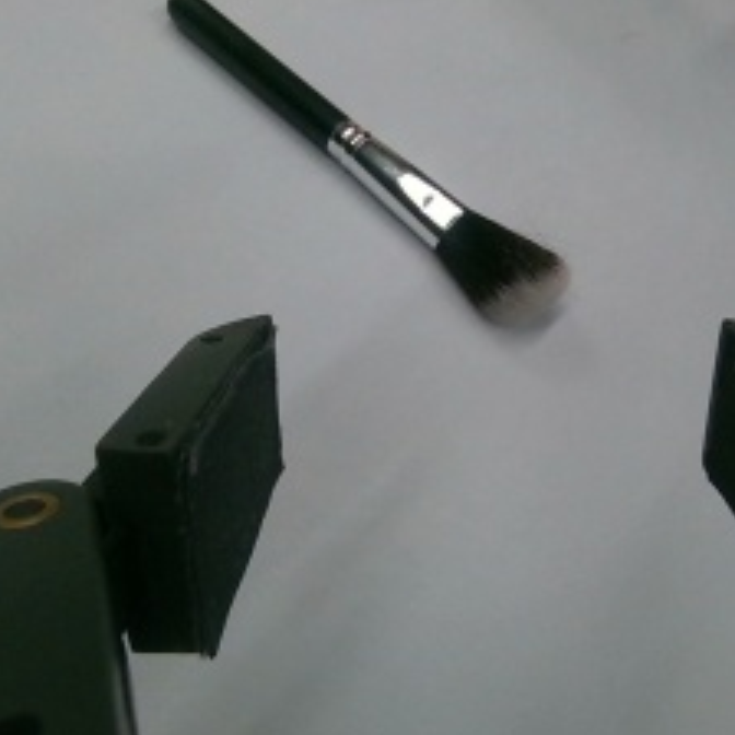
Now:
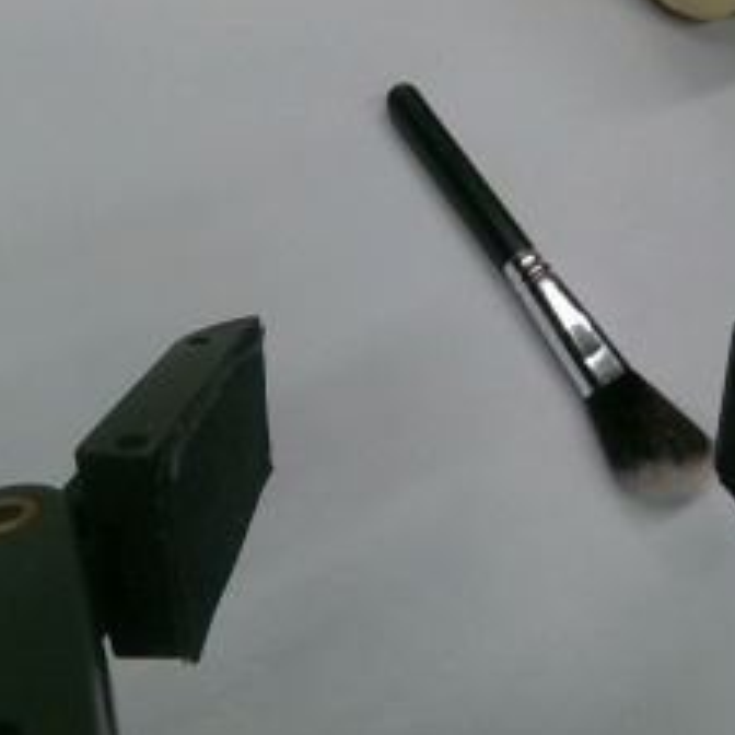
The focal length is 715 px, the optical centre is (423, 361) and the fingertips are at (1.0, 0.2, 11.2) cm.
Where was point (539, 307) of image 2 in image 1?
[373, 179]
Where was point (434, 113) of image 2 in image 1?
[218, 10]
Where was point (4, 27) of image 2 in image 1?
out of view
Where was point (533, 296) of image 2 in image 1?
[363, 167]
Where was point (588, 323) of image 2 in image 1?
[417, 175]
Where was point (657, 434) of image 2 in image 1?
[506, 257]
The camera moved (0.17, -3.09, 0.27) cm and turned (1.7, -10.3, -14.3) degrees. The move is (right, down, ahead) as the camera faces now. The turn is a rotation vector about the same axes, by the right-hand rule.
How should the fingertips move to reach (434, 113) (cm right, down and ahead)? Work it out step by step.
Match in image 1: (218, 10)
Lens distortion: small
With the camera's turn undone = (218, 10) rotated by (-1.7, 10.3, 14.3) degrees = (438, 21)
Disparity in y = 21 − 113 = -92 px
Pixels from centre = 21 − 361 = -340 px
Depth = (focal length × move down − pixels from centre × move ahead) ÷ disparity = (715 × (-3.09) − (-340) × 0.27) ÷ (-92) = (-2209.35 − (-91.8)) ÷ (-92) = -2117.55 ÷ (-92) = 23.0 cm
Right of the camera = (x − centre x) × depth ÷ focal length = (434 − 423) × 23.0 ÷ 715 = 0.4 cm
Down from the camera = (y − centre y) × depth ÷ focal length = (113 − 361) × 23.0 ÷ 715 = -8.0 cm
Offset = (right, down, depth) − fingertips = (0.4, -8.0, 23.0) − (1.0, 0.2, 11.2) = (-0.6, -8.2, 11.8) cm
Would closing now pinch that exact spot? no
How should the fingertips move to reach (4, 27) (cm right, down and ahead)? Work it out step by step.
Match in image 1: out of view, so can't triangulate
Depth by eye ≈ 22.3 cm
Right of the camera ≈ -13.2 cm
Down from the camera ≈ -10.5 cm
Offset = (right, down, depth) − fingertips = (-13.2, -10.5, 22.3) − (1.0, 0.2, 11.2) = (-14.2, -10.7, 11.1) cm
Would closing now pinch that exact spot? no
